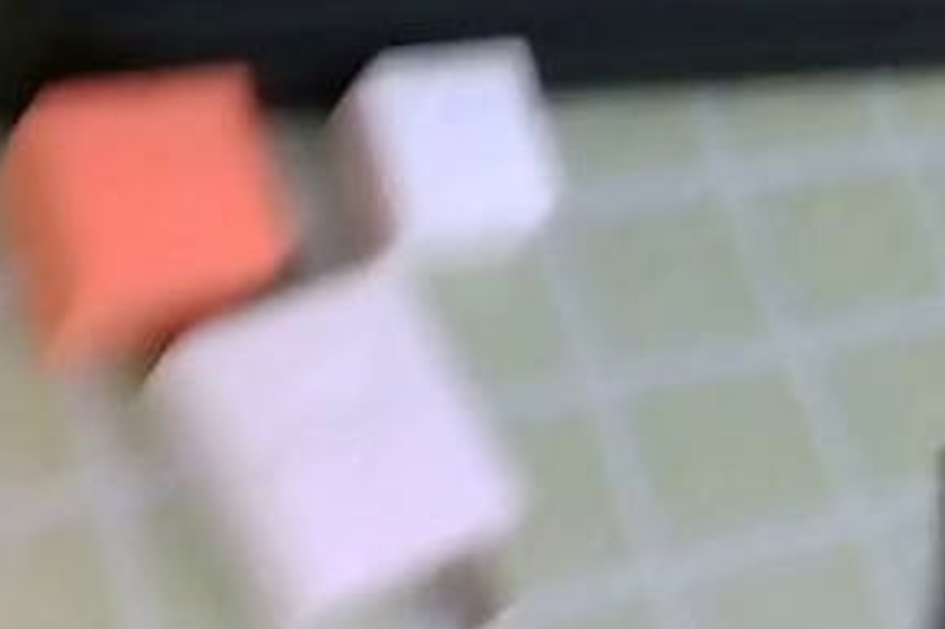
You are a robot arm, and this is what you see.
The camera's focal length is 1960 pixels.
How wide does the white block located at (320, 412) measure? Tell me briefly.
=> Around 0.047 m across.
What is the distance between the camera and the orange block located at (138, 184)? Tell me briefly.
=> It's 0.329 m away.
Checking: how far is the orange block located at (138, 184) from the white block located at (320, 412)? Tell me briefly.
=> Somewhere around 0.049 m.
